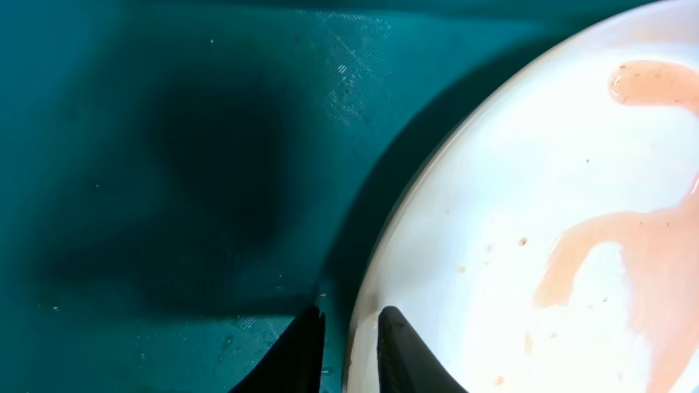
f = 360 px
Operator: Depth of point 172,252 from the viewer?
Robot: About 9.1 cm from the camera.
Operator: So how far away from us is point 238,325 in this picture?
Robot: 10.0 cm.
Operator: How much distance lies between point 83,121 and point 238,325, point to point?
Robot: Just about 6.4 cm.
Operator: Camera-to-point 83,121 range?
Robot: The depth is 7.9 cm.
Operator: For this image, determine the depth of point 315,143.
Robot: It's 9.2 cm away.
